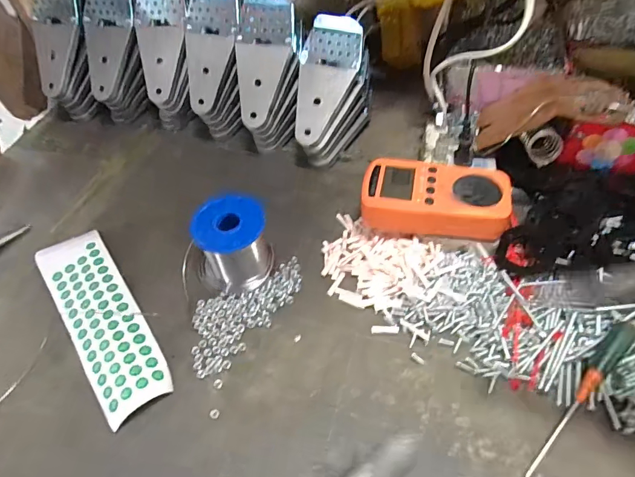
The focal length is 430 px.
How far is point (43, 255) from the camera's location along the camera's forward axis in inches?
17.51

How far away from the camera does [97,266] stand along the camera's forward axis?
421mm

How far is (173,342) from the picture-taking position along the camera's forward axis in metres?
0.376

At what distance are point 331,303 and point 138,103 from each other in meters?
0.407

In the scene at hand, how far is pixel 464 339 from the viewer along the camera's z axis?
1.180 ft

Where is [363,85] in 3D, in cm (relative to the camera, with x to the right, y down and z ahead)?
(5.5, -18.2, 50.9)

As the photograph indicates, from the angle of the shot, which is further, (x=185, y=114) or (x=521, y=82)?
(x=185, y=114)

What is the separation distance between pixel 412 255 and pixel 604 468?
20.5 cm

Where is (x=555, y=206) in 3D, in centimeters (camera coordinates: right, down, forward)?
(23.8, -3.2, 42.7)

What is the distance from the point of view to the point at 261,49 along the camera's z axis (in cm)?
48.5

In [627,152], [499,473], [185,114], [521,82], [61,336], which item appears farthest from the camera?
[185,114]

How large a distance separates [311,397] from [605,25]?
22.28 inches

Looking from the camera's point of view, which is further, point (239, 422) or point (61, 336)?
point (61, 336)

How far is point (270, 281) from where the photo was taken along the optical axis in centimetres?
41.0

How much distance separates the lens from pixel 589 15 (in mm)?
539

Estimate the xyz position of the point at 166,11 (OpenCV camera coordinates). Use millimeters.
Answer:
(-189, -284, 535)

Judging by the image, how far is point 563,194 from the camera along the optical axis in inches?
17.19

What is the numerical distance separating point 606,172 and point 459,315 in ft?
0.753

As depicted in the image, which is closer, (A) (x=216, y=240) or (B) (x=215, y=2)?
(A) (x=216, y=240)

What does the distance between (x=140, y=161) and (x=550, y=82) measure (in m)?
0.483

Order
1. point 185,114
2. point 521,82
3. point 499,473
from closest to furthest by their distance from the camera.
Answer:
point 499,473, point 521,82, point 185,114

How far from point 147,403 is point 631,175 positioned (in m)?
0.498

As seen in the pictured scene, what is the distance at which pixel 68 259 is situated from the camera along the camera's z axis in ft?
1.413
